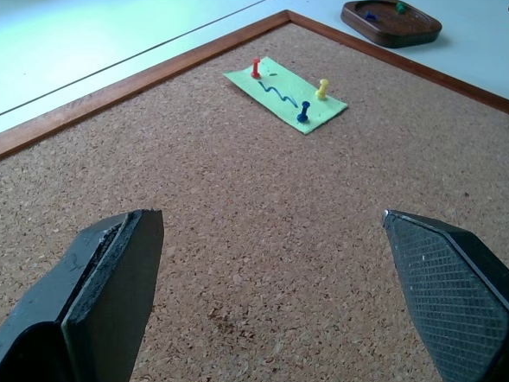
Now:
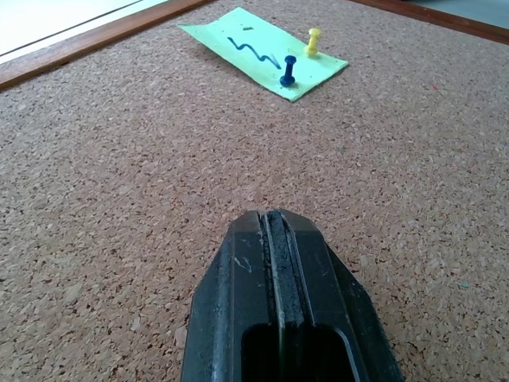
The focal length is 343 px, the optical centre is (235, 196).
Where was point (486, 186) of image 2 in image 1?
[430, 204]
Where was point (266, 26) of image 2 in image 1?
[287, 73]
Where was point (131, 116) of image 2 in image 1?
[193, 138]
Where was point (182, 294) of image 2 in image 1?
[236, 256]
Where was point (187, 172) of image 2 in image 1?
[234, 181]
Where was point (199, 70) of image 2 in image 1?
[238, 104]
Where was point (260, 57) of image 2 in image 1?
[282, 98]
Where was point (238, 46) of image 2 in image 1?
[266, 88]
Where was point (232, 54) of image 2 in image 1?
[261, 95]
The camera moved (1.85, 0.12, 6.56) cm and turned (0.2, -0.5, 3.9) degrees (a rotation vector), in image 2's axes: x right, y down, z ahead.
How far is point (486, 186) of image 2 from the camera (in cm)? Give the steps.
Match in image 1: (430, 204)
Lens distortion: too large to triangulate
Depth ≈ 12.8 cm
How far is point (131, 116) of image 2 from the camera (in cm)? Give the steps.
Match in image 1: (193, 138)
Lens distortion: small
Without the rotation = (193, 138) rotated by (-0.2, 0.5, -3.9) degrees = (192, 142)
Shift in x = 192 - 131 = 61 px
Pixels from centre = 192 - 235 = -43 px
Depth = (focal length × move right - pixels from centre × move ahead) / shift = (343 × 1.85 - (-43) × 6.56) / 61 = (634.55 - (-282.08)) / 61 = 916.63 / 61 = 15.0 cm
